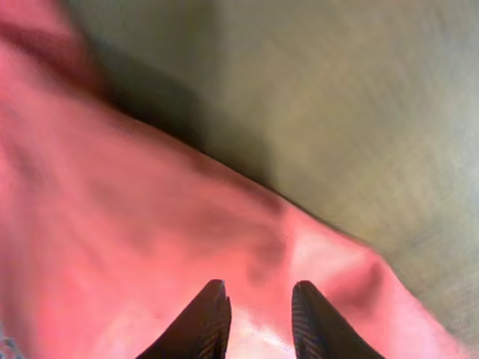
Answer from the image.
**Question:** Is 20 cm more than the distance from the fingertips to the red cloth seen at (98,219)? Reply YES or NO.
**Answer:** YES

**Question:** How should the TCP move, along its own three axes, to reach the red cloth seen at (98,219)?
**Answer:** 9.8 cm to the left / 3.3 cm down / 9.5 cm forward

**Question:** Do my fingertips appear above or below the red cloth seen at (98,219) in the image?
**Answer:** below

